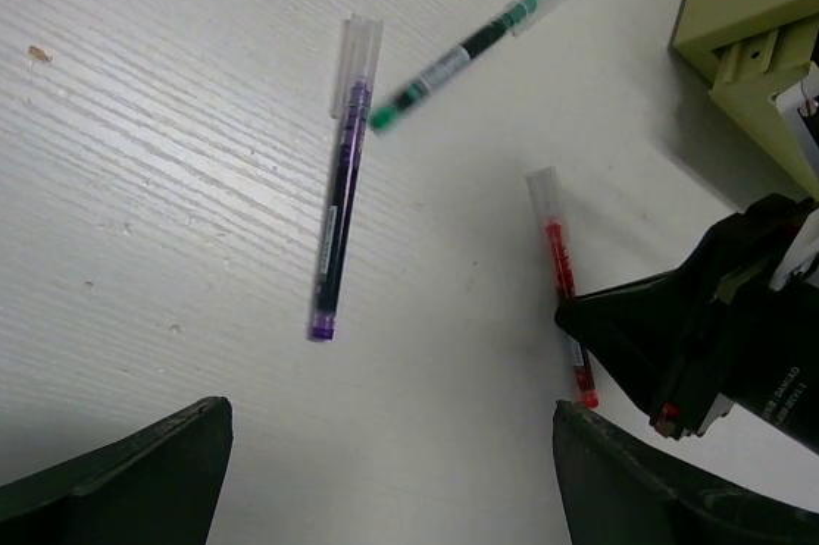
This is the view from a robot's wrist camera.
- Give the pixel coordinates of the purple pen. Format: JSON
- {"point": [340, 196]}
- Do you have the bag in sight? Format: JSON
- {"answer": false}
- aim check on the green pen @ (458,56), tolerance 50 millimeters
Format: JSON
- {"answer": true}
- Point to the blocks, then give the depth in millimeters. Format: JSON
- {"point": null, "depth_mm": null}
- red pen visible? Format: JSON
- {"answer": true}
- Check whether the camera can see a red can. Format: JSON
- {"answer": false}
